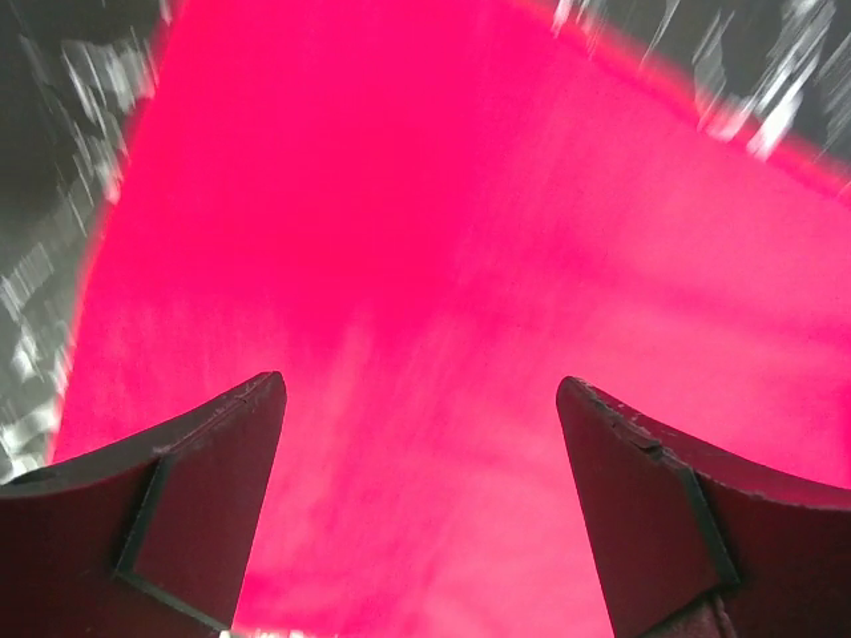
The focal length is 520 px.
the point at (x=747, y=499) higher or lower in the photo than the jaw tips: Lower.
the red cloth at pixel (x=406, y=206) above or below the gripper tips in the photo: Above.
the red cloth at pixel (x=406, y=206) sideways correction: Left: 0.9 cm.
